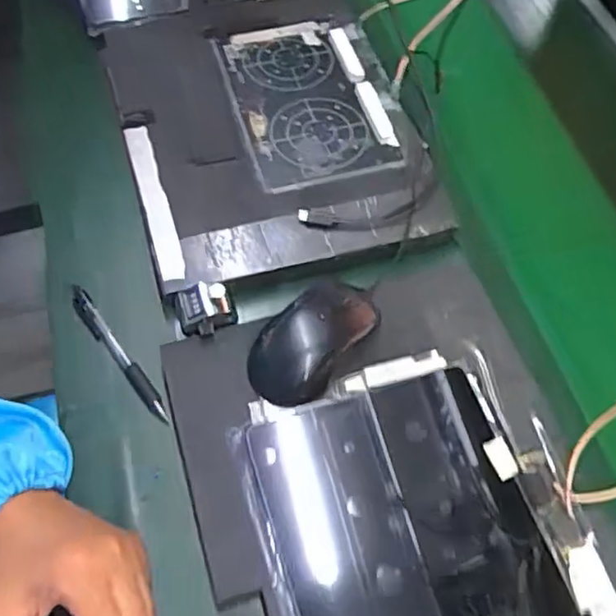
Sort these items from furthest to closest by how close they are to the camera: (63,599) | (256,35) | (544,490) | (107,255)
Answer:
(107,255)
(256,35)
(544,490)
(63,599)

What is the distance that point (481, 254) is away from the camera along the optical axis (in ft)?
2.022

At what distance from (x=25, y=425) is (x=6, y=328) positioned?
56.6 centimetres

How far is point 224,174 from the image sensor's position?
563 mm

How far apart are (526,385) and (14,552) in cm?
37.4

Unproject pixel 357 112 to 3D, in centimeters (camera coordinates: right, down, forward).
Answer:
(4.8, -18.6, 59.4)

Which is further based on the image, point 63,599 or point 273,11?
point 273,11

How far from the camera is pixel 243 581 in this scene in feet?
1.315

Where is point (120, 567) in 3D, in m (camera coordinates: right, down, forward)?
(-0.108, 0.149, 0.359)

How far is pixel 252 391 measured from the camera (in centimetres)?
46.0

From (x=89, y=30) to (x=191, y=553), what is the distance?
513 mm

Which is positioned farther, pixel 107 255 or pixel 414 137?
pixel 107 255

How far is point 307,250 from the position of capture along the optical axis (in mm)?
525

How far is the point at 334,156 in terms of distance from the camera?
0.568 m

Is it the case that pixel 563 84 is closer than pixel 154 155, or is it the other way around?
pixel 154 155

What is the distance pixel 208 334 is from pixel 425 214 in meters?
0.214

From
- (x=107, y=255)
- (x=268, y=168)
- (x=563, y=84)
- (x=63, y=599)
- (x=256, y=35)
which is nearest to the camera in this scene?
(x=63, y=599)

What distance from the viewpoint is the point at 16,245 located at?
2.691 feet

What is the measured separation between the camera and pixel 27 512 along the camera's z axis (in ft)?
1.285

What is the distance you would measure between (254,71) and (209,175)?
0.137 m

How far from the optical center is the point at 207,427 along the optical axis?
0.455 m

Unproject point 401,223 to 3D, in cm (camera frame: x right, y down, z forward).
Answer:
(8.0, -7.3, 53.7)

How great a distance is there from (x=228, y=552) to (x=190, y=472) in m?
0.061
